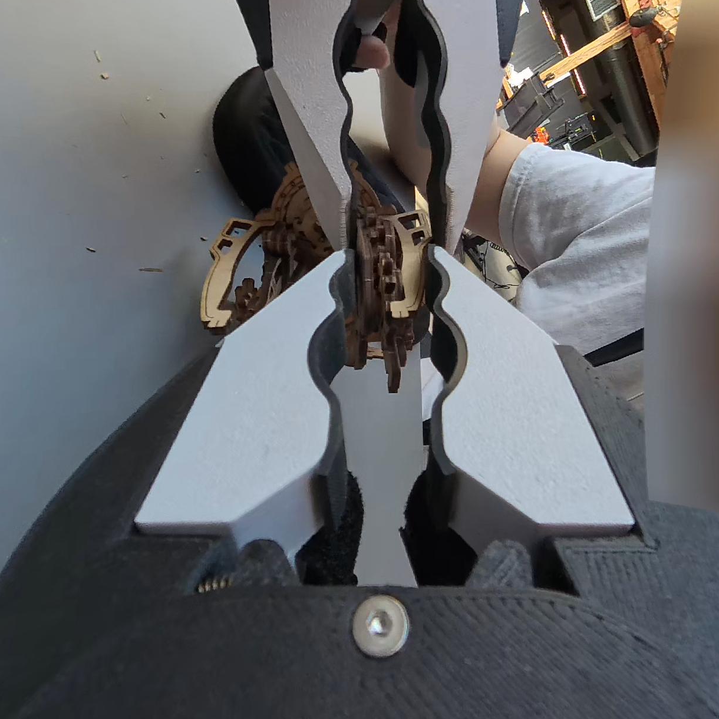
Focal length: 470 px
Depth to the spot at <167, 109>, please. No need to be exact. 0.20 m.
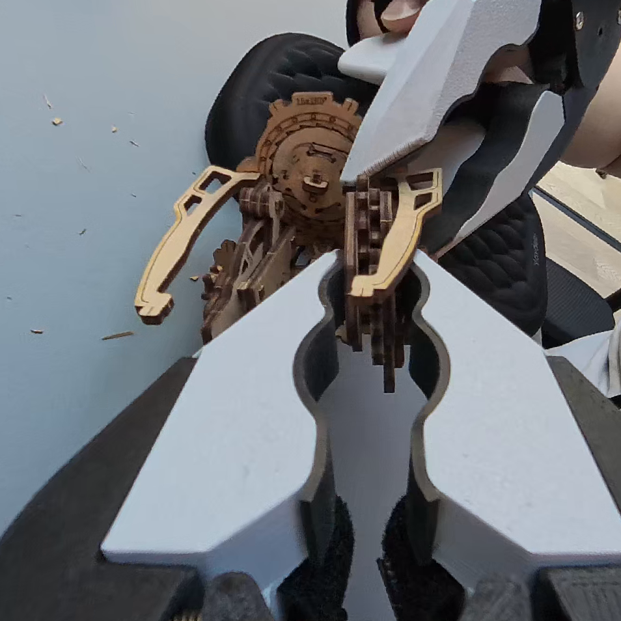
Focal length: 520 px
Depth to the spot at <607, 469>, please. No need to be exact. 0.07 m.
